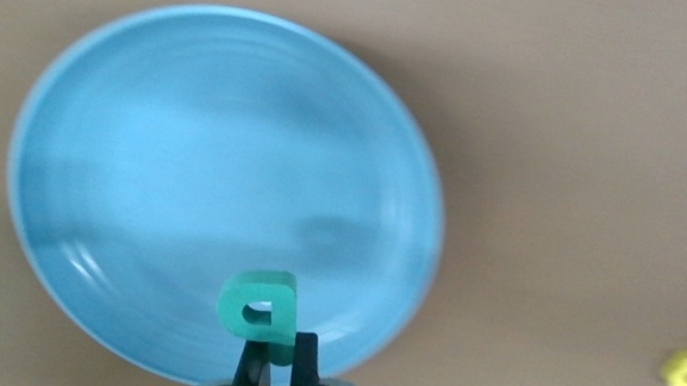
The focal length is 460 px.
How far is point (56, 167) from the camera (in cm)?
21.7
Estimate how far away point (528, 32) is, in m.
0.201
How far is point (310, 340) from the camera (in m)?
0.154
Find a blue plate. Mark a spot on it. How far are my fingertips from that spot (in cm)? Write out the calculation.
Where the fingertips would meet: pixel (280, 359), depth ≈ 16.4 cm
Blue plate: pixel (105, 109), depth ≈ 21.1 cm
Ahead = object depth - fingertip depth = 21.1 - 16.4 = 4.7 cm
Right of the fingertips ≈ -8.4 cm
Down from the fingertips ≈ -9.7 cm
Distance = √(ahead² + right² + down²) = √(4.7² + (-8.4)² + (-9.7)²) = 13.7 cm
